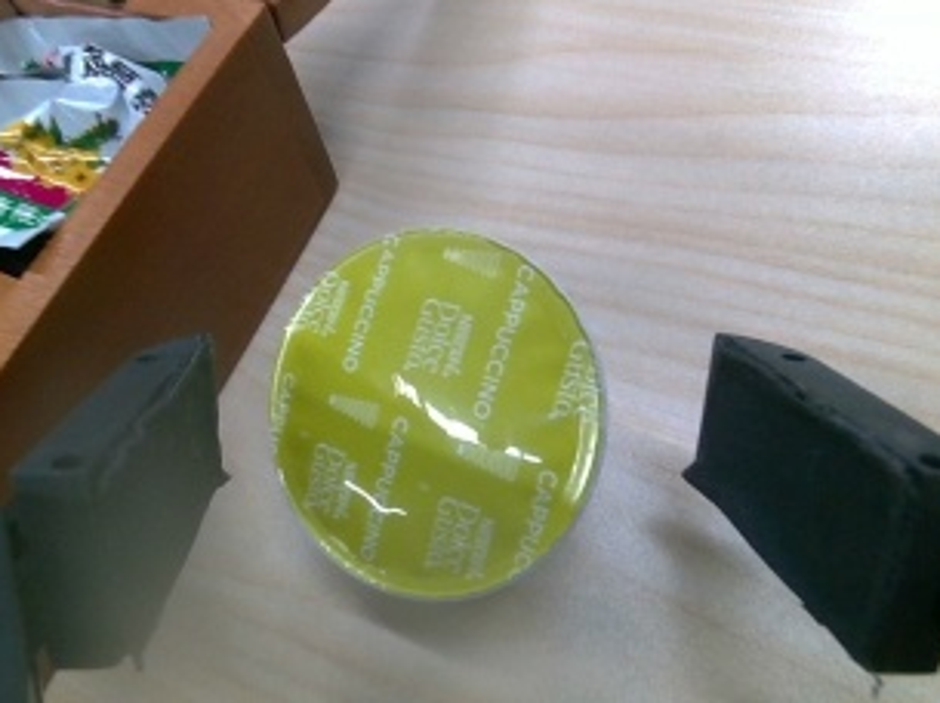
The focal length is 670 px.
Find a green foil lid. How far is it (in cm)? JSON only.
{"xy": [436, 405], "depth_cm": 8.7}
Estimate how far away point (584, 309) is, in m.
0.137
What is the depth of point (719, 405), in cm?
9.0
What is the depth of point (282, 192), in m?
0.141
